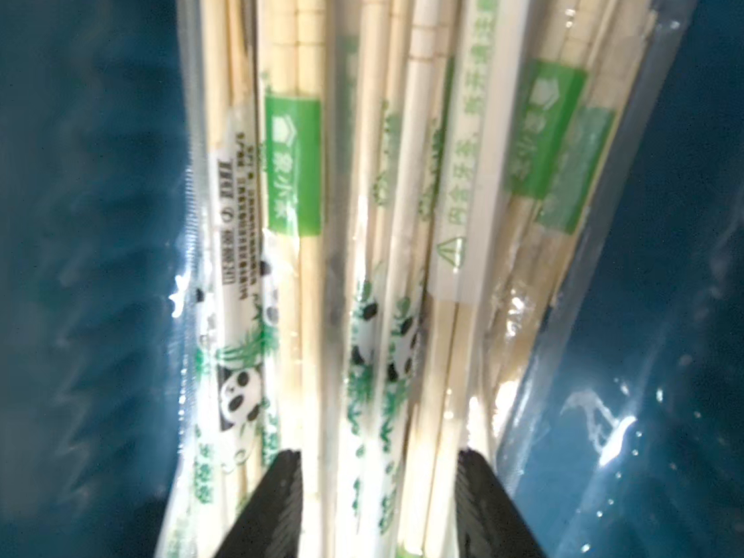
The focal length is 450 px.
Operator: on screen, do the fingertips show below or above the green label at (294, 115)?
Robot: below
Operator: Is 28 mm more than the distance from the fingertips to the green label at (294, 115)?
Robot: no
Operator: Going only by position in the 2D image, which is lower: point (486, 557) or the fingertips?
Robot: point (486, 557)
